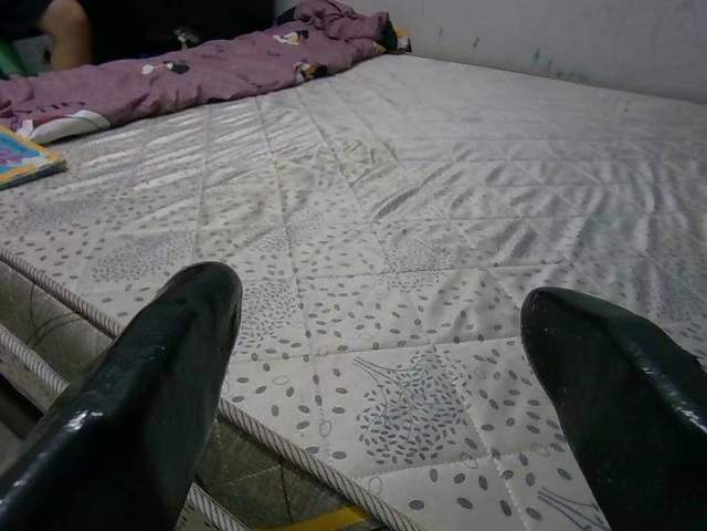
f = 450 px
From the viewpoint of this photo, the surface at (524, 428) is 11.8 inches away.
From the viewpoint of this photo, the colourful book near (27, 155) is 24.1 inches away.
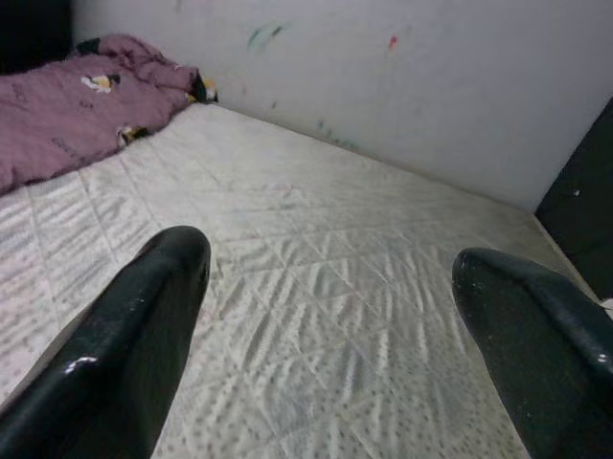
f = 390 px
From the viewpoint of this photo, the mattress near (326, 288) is 28.6 inches away.
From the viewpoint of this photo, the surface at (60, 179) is 30.9 inches away.
